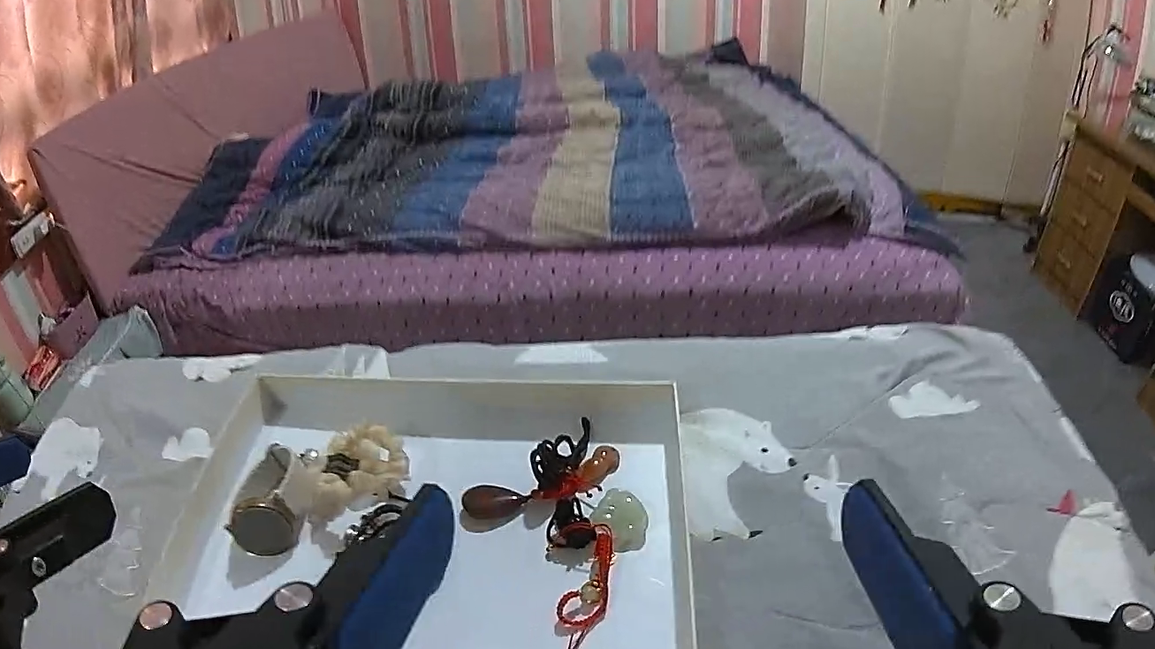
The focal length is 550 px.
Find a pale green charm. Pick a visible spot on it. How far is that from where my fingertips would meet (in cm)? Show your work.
Where the fingertips would meet: at (649, 483), depth ≈ 12.9 cm
Pale green charm: at (623, 510), depth ≈ 30.5 cm
Forward = object depth - fingertip depth = 30.5 - 12.9 = 17.6 cm
Right of the fingertips ≈ -1.4 cm
Down from the fingertips ≈ 6.7 cm
Distance = √(forward² + right² + down²) = √(17.6² + (-1.4)² + 6.7²) = 18.9 cm
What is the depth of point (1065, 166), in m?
1.701
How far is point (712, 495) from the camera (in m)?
0.325
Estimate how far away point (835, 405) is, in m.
0.382
